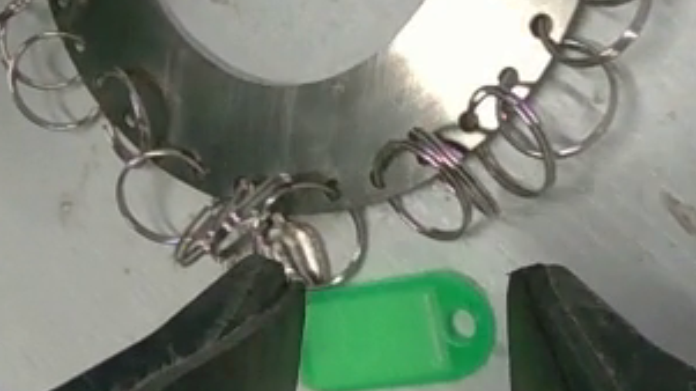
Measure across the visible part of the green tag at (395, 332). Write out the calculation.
Physical size ≈ 2.1 cm
Opposite edges: (390, 281), (402, 384)
Size in pixels = sqrt((402 - 390)^2 + (384 - 281)^2) = 104 px
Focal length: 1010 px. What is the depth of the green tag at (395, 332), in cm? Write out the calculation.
Depth = focal length * physical size / size in pixels = 1010 * 2.1 / 104 = 20.4 cm
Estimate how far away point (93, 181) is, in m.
0.242
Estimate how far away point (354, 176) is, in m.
0.207
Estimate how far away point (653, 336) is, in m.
0.183
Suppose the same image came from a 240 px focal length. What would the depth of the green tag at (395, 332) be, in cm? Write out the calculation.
Depth = focal length * physical size / size in pixels = 240 * 2.1 / 104 = 4.8 cm
